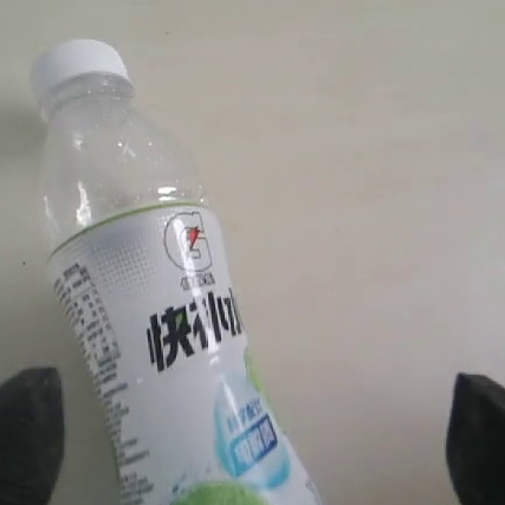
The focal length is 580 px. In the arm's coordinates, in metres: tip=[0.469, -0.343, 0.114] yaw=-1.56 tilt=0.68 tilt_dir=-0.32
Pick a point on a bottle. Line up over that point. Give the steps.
Bottle: pixel (219, 493)
Spot straight below the gripper: (205, 415)
Gap right in the picture ~ 0.004 m
Gap up in the picture ~ -0.022 m
Picture right, in the arm's axes = (cos(yaw), sin(yaw)) = (cos(-1.56), sin(-1.56)) = (0.011, -1.000)
Picture up, in the arm's axes = (-sin(yaw), cos(yaw)) = (1.000, 0.011)
Move = gap right * picture right + gap up * picture up = 0.004 * (0.011, -1.000) + (-0.022) * (1.000, 0.011) = (-0.022, -0.004) m
Goal = tip + move = (0.469, -0.343) + (-0.022, -0.004) = (0.447, -0.347) m
Length of the move = sqrt((-0.022)**2 + (-0.004)**2) = 0.022 m
Already lined up (within 0.02 m)? 0.022 >= 0.02, so no
